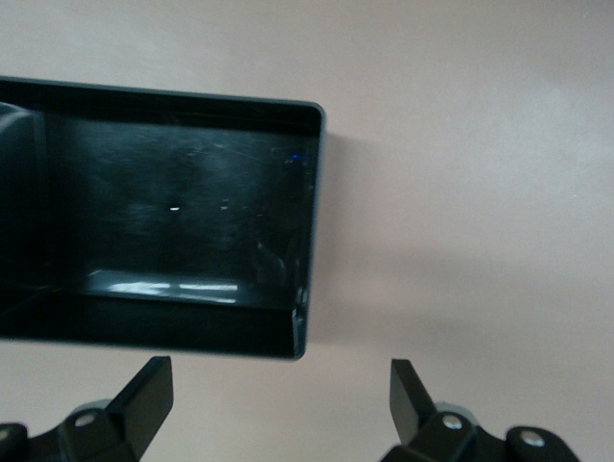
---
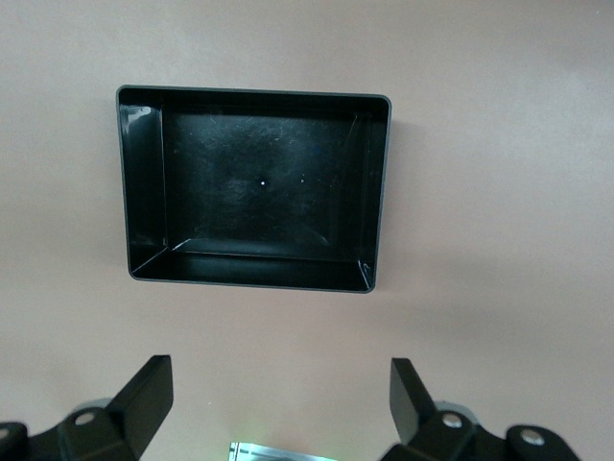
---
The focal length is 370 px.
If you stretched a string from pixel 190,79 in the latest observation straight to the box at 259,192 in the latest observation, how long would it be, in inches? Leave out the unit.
7.2
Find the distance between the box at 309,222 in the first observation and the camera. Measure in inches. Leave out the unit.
16.8
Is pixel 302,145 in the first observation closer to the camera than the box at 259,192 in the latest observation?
Yes.
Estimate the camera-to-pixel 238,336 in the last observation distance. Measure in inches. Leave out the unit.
23.7
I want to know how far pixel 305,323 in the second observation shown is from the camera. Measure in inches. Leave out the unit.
23.3
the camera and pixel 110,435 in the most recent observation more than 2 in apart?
Yes.
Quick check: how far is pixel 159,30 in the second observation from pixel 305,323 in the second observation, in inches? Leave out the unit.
18.6
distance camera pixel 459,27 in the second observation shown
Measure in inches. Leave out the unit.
19.1
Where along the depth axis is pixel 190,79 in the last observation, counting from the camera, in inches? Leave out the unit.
20.4
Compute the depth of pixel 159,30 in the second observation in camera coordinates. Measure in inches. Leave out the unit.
19.8
